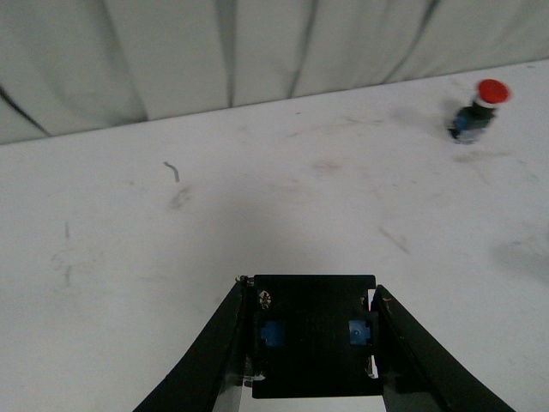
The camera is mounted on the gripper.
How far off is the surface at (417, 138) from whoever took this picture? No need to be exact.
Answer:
approx. 44 cm
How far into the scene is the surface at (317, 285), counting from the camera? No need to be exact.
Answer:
approx. 9 cm
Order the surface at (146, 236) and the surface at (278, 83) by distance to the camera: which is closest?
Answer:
the surface at (146, 236)
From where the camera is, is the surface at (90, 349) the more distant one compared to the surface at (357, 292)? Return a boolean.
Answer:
true
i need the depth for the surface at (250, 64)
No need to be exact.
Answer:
approx. 39 cm
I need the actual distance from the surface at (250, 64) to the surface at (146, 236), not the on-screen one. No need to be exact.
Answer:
approx. 22 cm
